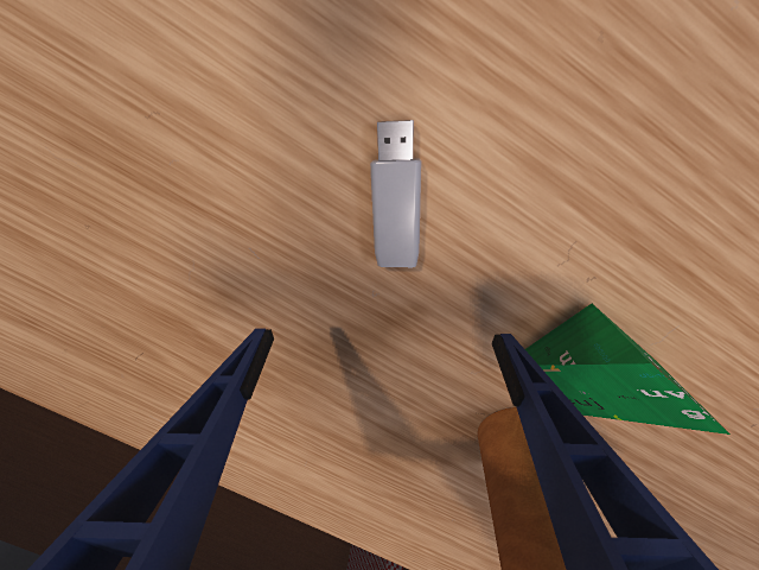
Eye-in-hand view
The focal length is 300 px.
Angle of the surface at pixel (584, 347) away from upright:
0°
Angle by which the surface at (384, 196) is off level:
0°
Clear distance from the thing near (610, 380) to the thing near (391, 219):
0.068 m
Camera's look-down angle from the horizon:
61°
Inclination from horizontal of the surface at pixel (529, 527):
90°
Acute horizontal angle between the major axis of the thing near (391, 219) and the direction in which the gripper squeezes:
87°
